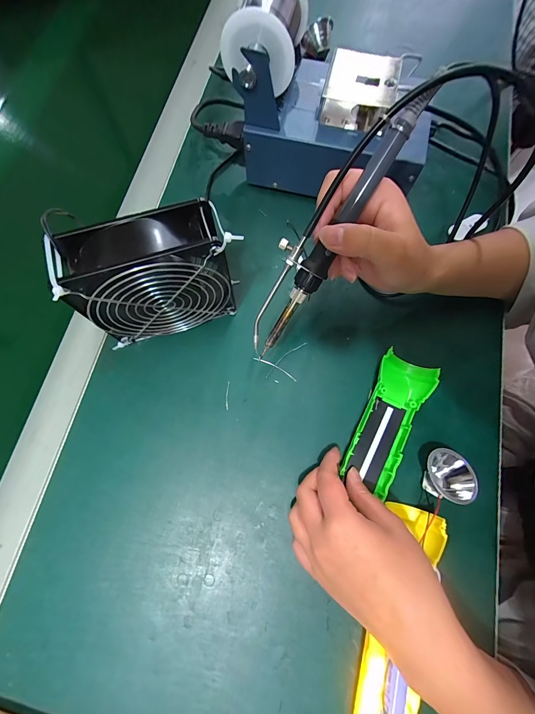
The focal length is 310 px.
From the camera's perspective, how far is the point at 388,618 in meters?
0.19

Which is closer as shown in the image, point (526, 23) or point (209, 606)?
point (209, 606)

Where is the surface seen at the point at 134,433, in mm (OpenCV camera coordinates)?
(-126, 72, 292)

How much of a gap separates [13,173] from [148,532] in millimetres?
760

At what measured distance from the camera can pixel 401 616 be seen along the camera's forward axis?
0.19m

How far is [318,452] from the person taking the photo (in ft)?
0.96

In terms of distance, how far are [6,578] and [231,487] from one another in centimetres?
20.0

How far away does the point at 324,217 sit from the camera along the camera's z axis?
0.22 m

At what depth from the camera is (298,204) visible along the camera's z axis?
0.36 meters

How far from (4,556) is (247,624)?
0.703 ft

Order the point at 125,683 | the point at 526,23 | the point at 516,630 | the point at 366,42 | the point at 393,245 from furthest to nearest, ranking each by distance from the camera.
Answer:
the point at 366,42 → the point at 526,23 → the point at 516,630 → the point at 125,683 → the point at 393,245

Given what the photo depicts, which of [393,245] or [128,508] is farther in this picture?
[128,508]

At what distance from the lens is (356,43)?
1.847 feet

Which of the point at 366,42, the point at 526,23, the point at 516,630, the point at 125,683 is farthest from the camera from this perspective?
the point at 366,42

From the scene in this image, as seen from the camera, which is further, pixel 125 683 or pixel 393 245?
pixel 125 683

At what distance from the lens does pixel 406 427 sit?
27.9 centimetres

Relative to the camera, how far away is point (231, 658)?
24.7 cm

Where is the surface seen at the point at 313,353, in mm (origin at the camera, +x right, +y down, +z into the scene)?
(48, -4, 320)

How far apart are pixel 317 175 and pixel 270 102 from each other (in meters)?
0.08

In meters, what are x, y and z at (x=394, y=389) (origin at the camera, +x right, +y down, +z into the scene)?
(0.122, 0.031, 0.296)

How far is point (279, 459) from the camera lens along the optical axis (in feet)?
0.96

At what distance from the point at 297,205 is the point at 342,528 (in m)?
0.33

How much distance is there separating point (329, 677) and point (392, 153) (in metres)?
0.39
